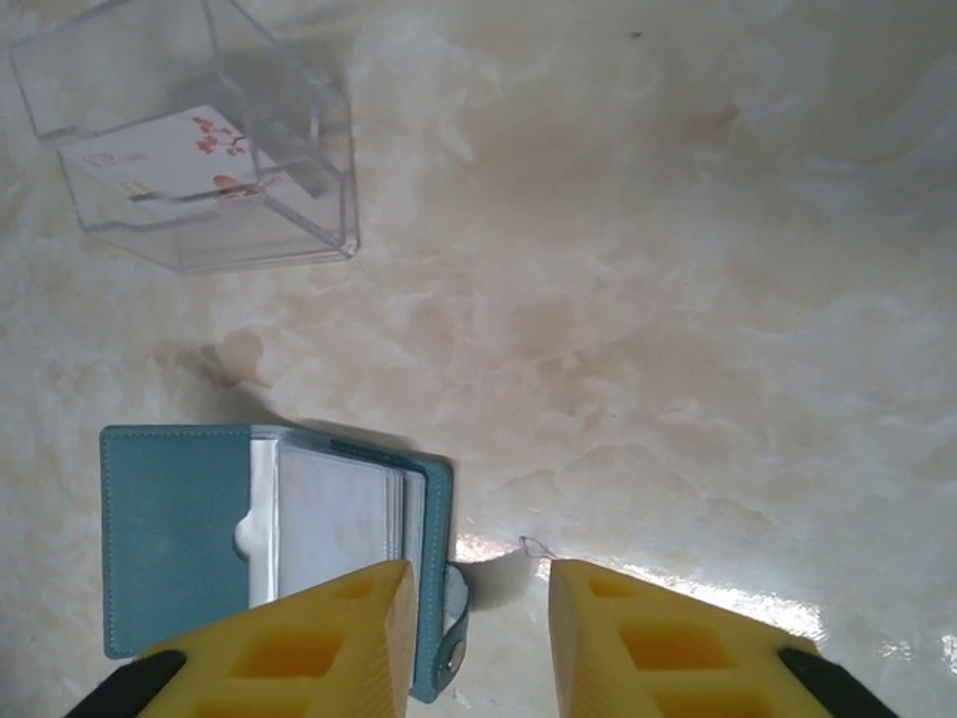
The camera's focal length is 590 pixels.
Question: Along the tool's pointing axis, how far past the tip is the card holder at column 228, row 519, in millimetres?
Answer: 137

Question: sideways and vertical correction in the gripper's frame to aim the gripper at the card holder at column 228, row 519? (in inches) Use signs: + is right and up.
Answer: -4.4, -4.1

